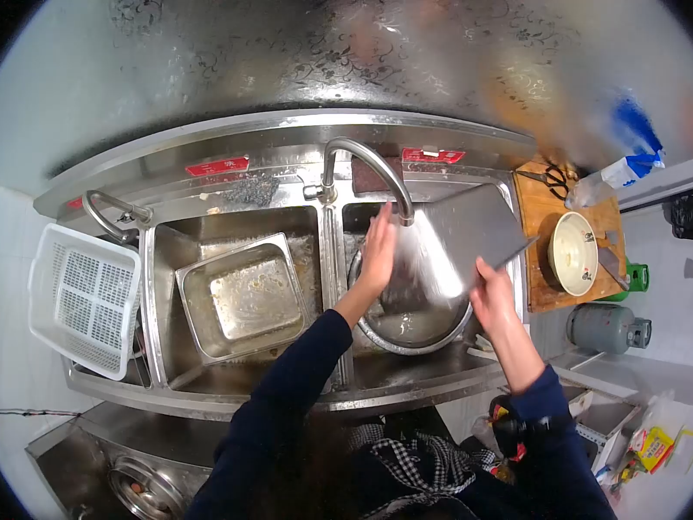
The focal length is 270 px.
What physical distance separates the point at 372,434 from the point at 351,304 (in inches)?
10.33

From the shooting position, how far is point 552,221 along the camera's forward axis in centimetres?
56.8

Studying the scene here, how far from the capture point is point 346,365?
1.709 ft

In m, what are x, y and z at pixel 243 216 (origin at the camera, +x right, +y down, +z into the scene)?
(-0.317, -0.136, 0.772)

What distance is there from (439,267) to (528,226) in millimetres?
389

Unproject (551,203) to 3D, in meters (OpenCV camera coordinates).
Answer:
(0.575, -0.164, 0.574)

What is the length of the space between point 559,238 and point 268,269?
859 millimetres

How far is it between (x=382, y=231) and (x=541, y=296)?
1.597 feet

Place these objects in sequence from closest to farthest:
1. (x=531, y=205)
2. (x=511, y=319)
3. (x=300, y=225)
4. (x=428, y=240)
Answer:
(x=511, y=319), (x=428, y=240), (x=531, y=205), (x=300, y=225)

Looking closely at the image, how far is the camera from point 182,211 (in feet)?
1.714

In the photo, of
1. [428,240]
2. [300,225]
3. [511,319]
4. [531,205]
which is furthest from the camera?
[300,225]

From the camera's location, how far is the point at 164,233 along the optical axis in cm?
54.9

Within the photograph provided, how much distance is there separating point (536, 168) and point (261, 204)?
0.742 meters

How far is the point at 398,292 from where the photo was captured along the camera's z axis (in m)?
0.444

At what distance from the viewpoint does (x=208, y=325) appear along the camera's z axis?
0.678 meters

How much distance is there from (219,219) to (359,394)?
2.083 ft

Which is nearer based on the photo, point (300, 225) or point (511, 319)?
point (511, 319)

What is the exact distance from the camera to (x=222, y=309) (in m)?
0.757

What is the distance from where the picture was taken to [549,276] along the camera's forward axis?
563 millimetres

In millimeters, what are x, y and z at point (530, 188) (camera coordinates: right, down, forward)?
(499, -200, 579)

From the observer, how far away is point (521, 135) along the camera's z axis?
0.462 metres

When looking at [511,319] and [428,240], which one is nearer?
[511,319]

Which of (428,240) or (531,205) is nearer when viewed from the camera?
(428,240)
